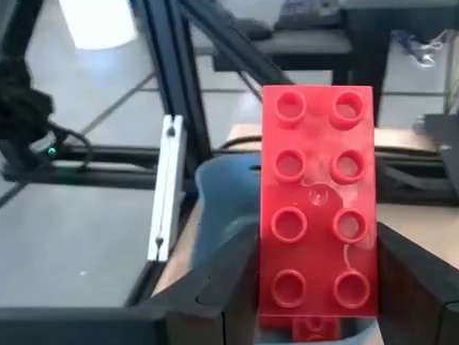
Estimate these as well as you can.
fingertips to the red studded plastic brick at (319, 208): 0.016 metres.
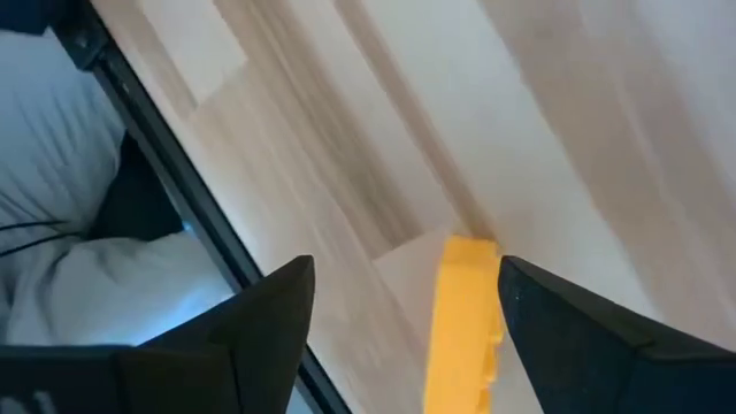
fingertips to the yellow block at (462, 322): 0.028 metres.
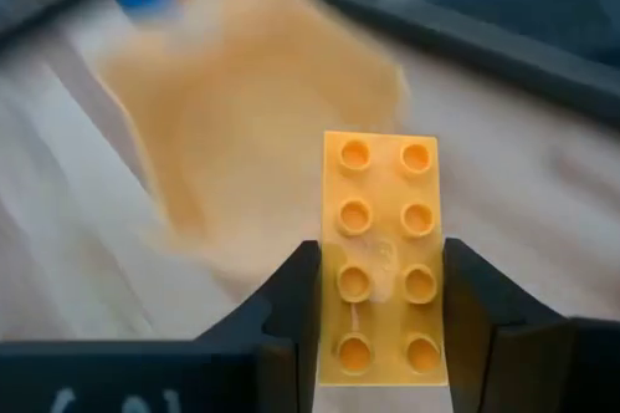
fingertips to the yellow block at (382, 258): 0.014 metres.
